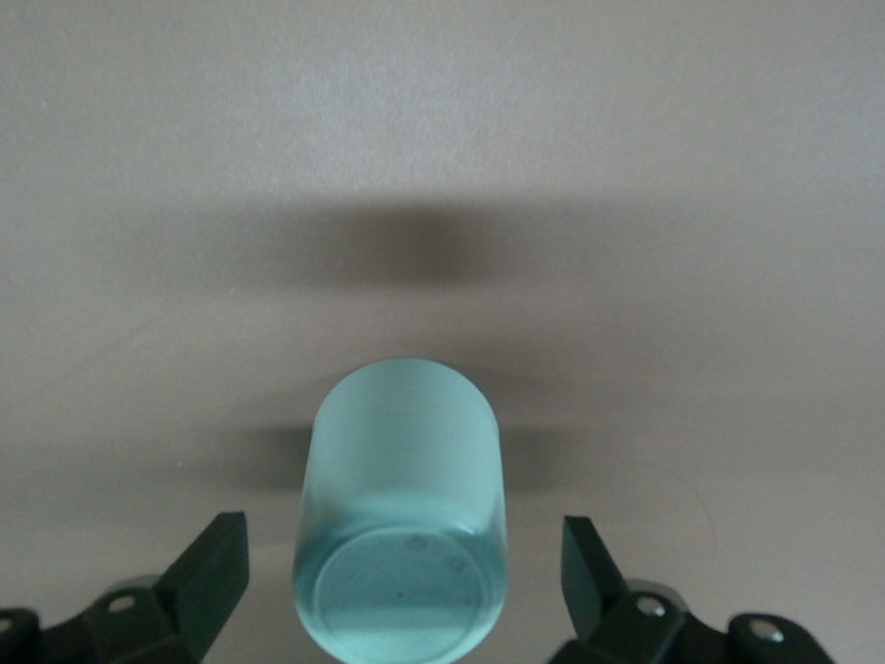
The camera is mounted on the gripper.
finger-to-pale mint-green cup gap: 3.7 centimetres
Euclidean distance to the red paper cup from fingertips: No red paper cup visible
